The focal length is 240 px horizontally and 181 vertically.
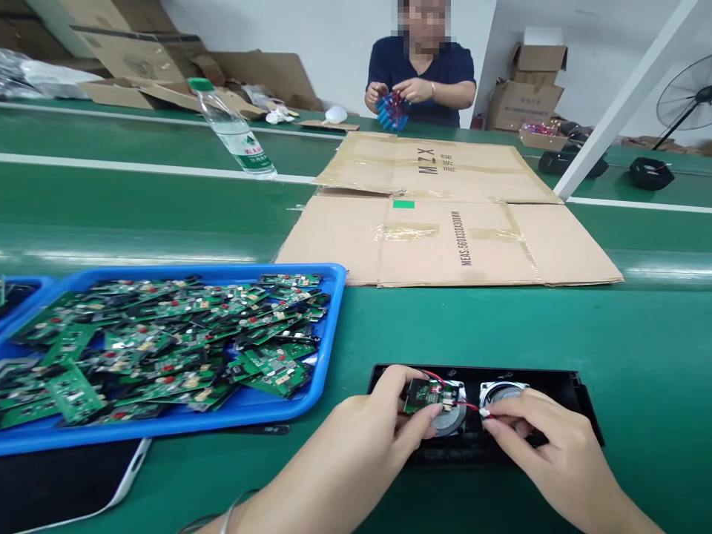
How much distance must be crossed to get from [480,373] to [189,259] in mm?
532

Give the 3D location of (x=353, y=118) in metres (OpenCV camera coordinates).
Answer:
(-0.005, -0.939, 1.218)

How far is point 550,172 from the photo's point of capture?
60.8 cm

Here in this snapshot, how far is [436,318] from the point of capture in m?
0.337

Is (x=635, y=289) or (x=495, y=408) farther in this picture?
(x=635, y=289)

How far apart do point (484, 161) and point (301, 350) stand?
2.807 ft

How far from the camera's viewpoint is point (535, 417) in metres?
0.138

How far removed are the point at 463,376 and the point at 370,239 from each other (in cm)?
35.0

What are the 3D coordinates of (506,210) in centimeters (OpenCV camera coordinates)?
(35.7, -19.2, 49.8)

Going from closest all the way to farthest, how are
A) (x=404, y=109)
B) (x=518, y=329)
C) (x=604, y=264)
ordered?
(x=518, y=329)
(x=604, y=264)
(x=404, y=109)

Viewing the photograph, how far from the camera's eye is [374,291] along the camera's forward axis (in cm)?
40.1

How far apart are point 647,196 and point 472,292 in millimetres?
933

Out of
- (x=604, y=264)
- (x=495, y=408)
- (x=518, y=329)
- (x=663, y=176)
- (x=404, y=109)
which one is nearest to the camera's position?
(x=495, y=408)

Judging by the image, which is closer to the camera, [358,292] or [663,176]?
[358,292]

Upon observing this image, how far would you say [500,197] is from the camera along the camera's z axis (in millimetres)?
537

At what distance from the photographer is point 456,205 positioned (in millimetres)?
530

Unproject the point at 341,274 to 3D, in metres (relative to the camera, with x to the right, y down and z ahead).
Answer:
(-0.017, 0.016, 0.396)

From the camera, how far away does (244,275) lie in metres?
0.454

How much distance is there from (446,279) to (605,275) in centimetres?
32.0

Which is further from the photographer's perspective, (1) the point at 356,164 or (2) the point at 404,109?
(2) the point at 404,109

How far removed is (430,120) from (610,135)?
1033 millimetres

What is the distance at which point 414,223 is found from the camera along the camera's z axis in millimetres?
503

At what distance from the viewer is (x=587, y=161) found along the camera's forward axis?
1.323ft
